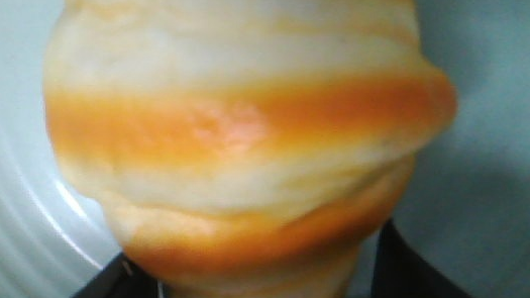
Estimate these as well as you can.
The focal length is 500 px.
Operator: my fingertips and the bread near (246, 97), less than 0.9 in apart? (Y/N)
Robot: N
